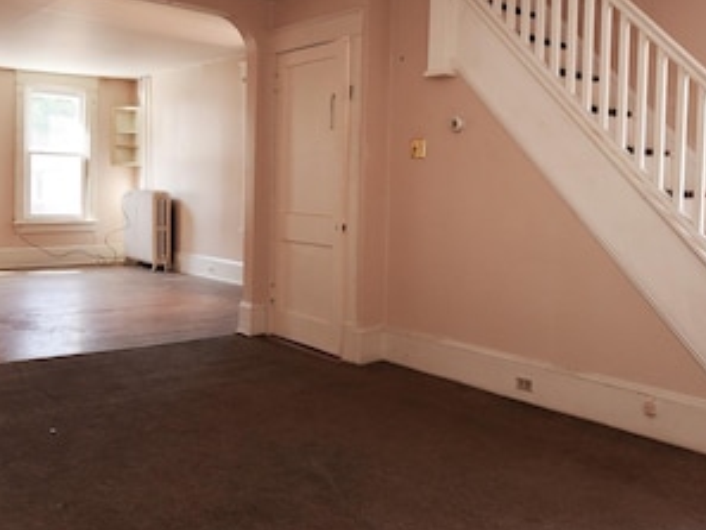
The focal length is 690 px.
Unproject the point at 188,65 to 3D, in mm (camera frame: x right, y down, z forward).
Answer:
(-1993, -2477, 8432)

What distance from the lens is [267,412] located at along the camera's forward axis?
3.62 meters

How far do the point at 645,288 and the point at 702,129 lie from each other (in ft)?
2.59

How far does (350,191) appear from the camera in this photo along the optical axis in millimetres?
4591

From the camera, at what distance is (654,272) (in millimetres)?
3214

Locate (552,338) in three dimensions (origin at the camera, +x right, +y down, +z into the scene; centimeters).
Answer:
(108, 38, 370)

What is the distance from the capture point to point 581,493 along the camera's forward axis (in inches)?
106

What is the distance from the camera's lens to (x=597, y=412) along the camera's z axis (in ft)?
11.5

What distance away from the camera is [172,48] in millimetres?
7348

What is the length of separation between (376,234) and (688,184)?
1.95 metres

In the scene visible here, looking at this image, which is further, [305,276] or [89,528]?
[305,276]

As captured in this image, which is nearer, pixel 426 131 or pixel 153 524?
pixel 153 524

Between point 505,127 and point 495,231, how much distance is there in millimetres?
601

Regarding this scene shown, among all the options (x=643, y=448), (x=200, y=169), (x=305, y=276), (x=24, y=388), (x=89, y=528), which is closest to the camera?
(x=89, y=528)

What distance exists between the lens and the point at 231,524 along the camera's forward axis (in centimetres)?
246

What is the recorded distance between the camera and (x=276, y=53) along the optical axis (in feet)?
16.8

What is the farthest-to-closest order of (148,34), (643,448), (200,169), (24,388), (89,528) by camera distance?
1. (200,169)
2. (148,34)
3. (24,388)
4. (643,448)
5. (89,528)

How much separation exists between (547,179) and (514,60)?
70 cm

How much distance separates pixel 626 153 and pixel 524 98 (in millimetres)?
680

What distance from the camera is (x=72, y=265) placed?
9.38 metres

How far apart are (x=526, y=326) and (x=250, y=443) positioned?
1621 mm

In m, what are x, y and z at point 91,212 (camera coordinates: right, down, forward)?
(-3.52, -0.75, 9.57)
